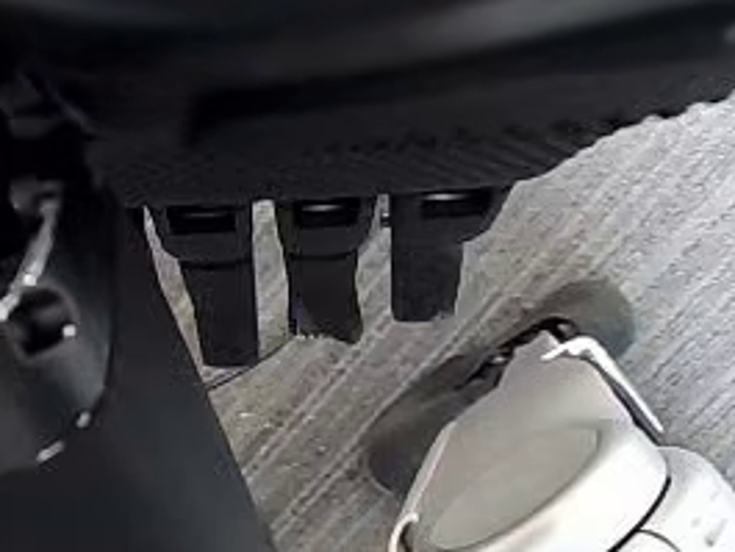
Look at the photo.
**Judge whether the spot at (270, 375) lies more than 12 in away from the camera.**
yes

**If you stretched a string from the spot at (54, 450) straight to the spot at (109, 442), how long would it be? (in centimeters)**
approximately 0.5 cm

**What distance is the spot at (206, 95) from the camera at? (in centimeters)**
approximately 6.4 cm

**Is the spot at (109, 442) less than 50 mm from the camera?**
no

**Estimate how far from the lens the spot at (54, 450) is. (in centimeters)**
approximately 6.4 cm

